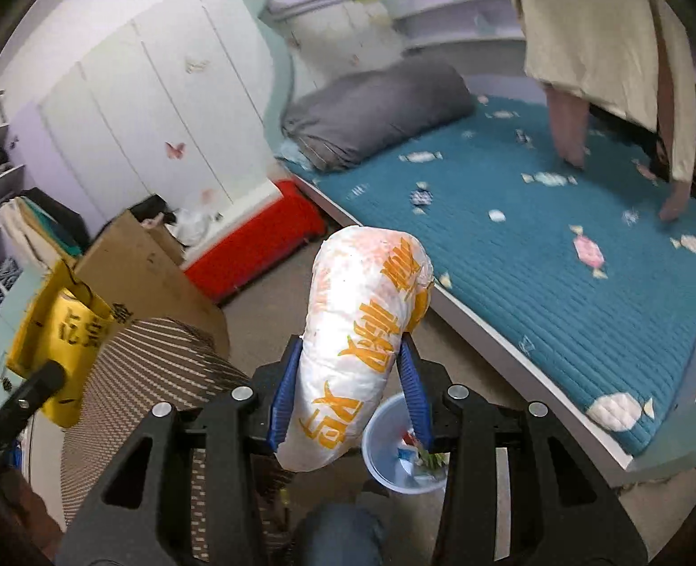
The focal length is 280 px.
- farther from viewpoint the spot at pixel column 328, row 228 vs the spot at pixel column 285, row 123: the spot at pixel column 328, row 228
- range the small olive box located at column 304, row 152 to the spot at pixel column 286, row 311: can't see any small olive box
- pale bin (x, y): column 385, row 439
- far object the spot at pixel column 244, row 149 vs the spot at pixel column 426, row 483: the spot at pixel column 244, row 149
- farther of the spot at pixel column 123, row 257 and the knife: no knife in view
